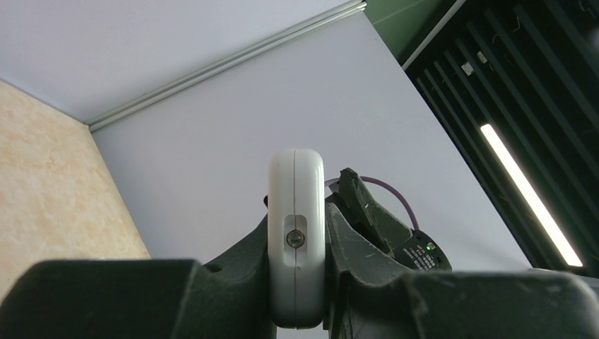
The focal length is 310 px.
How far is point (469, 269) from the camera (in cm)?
90.7
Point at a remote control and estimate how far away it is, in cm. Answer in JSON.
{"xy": [294, 184], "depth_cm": 9.2}
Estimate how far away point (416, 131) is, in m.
0.970
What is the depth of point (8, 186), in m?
0.448
